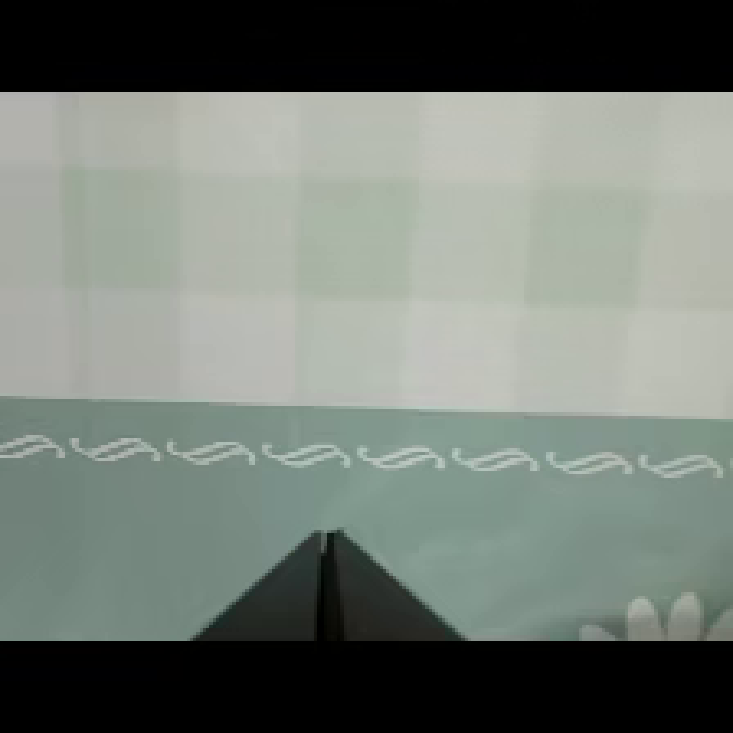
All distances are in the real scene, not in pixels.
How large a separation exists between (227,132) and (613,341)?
156 millimetres

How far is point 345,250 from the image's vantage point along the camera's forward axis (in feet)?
0.871

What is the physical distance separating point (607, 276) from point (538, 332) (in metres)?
0.031

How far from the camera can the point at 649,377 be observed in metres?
0.277

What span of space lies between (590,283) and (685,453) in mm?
75

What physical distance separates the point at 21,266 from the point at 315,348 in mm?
109

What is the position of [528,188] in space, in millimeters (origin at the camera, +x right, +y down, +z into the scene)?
(73, -76, 260)

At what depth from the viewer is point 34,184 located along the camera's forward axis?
260 mm

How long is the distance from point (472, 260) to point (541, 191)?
0.033 m

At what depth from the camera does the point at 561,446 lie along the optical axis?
11.09 inches

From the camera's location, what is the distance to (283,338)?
27.3cm

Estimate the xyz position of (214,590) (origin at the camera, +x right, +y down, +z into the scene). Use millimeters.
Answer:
(-42, 74, 303)

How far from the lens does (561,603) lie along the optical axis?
301mm

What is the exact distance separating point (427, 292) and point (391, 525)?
3.58 inches

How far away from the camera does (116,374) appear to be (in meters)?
0.277

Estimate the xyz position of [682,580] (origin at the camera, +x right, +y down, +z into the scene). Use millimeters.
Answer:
(144, 69, 297)

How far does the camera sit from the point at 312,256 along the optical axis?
266 millimetres

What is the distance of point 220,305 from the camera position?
0.270m
